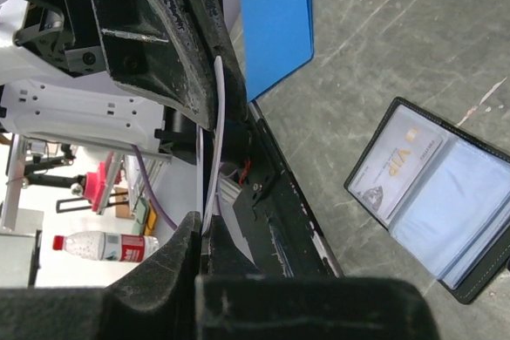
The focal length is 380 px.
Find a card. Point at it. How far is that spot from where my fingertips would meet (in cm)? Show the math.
Where the fingertips would meet: pixel (206, 221), depth ≈ 14.9 cm
Card: pixel (408, 144), depth ≈ 33.1 cm
Ahead = object depth - fingertip depth = 33.1 - 14.9 = 18.2 cm
Right of the fingertips ≈ 17.0 cm
Down from the fingertips ≈ -4.4 cm
Straight-line distance = sqrt(ahead^2 + right^2 + down^2) = sqrt(18.2^2 + 17.0^2 + (-4.4)^2) = 25.3 cm
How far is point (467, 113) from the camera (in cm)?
29.6
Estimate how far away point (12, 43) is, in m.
0.29
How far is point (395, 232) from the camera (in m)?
0.32
